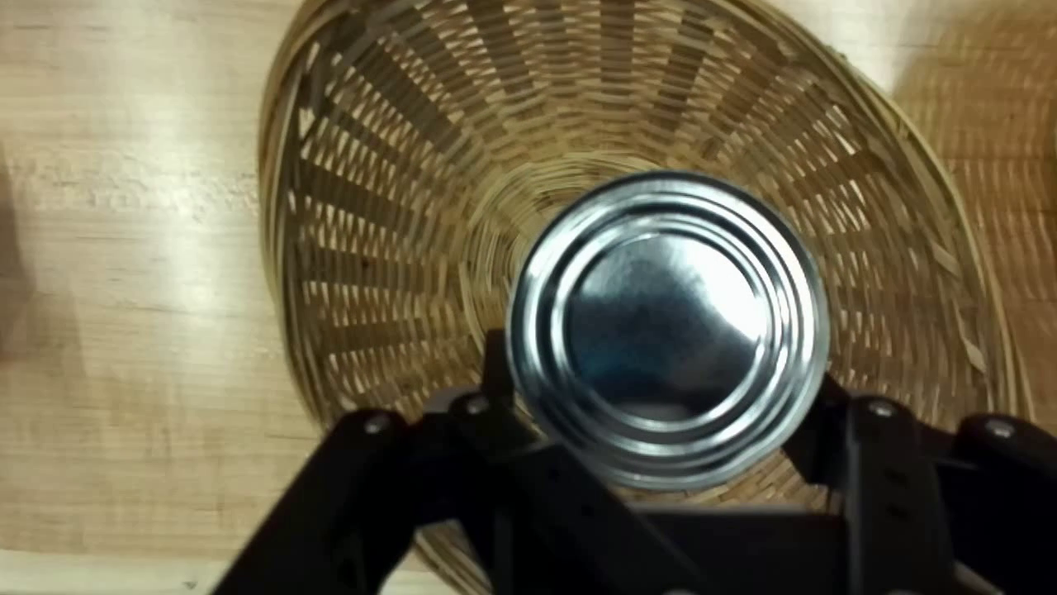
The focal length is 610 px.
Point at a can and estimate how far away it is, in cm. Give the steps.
Position in the image: (670, 321)
Edges: (545, 230), (794, 428)
Size in pixels = √((794 − 545)² + (428 − 230)²) = 318 px
True size ≈ 6.3 cm
Depth = focal length × true size / size in pixels = 610 × 6.3 / 318 = 12.1 cm
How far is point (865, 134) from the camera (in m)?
0.157
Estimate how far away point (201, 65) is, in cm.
22.6
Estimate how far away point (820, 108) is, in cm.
16.2
